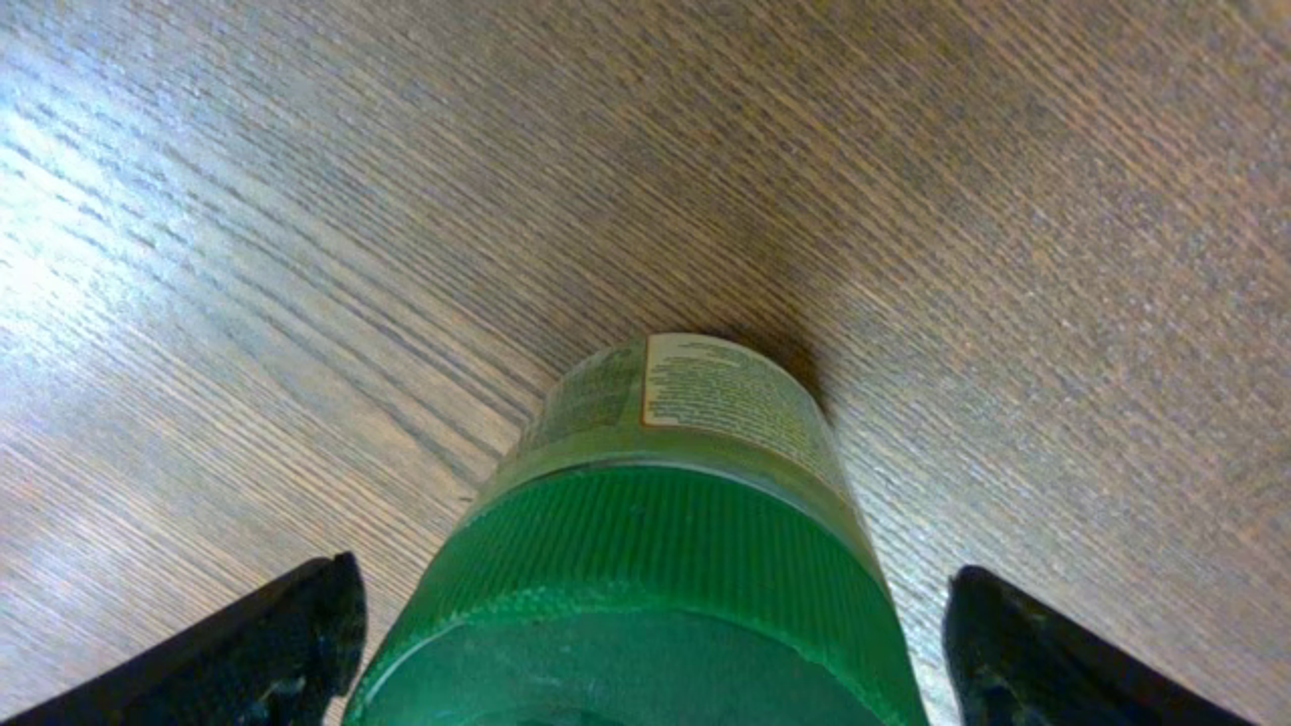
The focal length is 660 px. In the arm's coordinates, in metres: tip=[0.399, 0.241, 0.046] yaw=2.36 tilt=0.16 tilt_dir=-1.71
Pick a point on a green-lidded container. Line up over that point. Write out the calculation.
Green-lidded container: pixel (652, 593)
Going straight down, the gripper lands at: (663, 447)
Gap right in the image ≈ 0.004 m
Gap up in the image ≈ 0.022 m, after correcting for the viewing angle (in raw pixels, the point is below the landing spot)
Image right, in the arm's axes = (cos(yaw), sin(yaw)) = (cos(2.36), sin(2.36)) = (-0.710, 0.704)
Image up, in the arm's axes = (-sin(yaw), cos(yaw)) = (-0.704, -0.710)
Move = gap right · image right + gap up · image up = 0.004 · (-0.710, 0.704) + 0.022 · (-0.704, -0.710) = (-0.018, -0.013) m
New position = tip + move = (0.399, 0.241) + (-0.018, -0.013) = (0.381, 0.228) m
Distance to move = √((-0.018)² + (-0.013)²) = 0.022 m
Lined up to begin with (within 0.02 m)? 0.022 ≥ 0.02, so no
